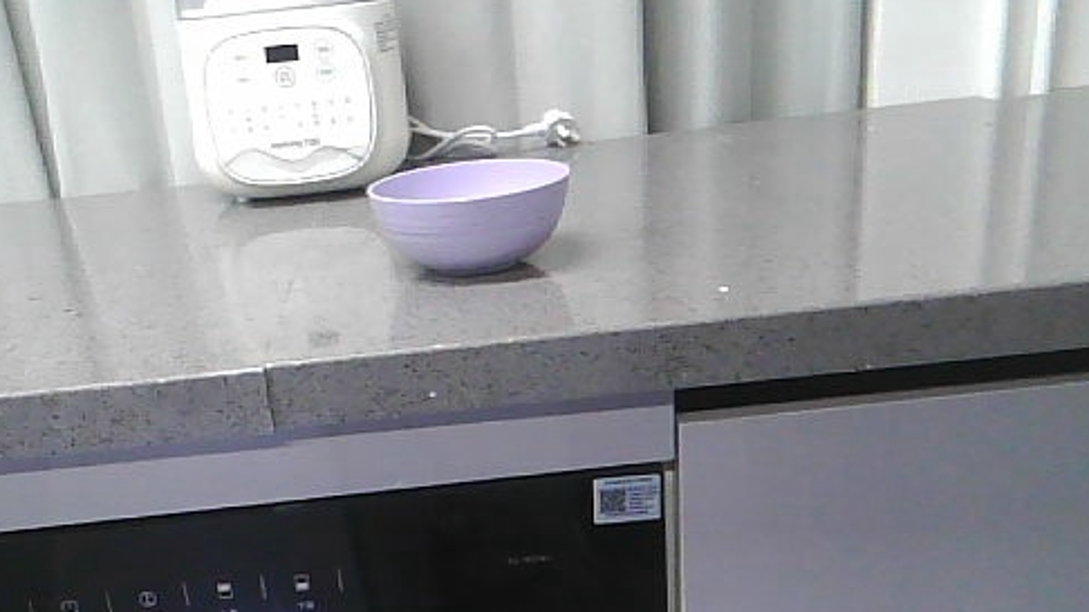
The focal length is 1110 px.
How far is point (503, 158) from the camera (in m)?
1.160
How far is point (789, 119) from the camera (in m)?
1.173
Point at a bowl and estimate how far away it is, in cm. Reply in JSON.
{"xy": [471, 216], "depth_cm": 68.5}
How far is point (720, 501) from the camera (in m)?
0.654
